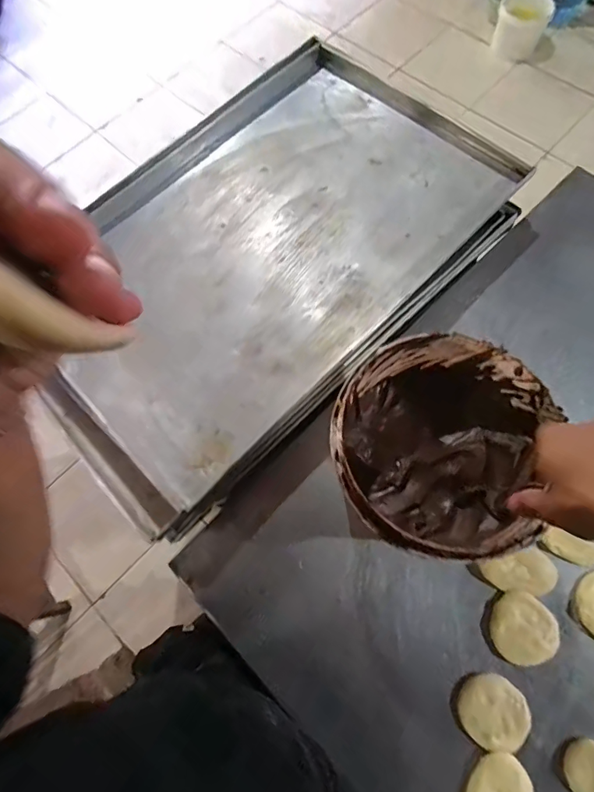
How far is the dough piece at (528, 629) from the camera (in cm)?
50.0
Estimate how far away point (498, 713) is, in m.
0.46
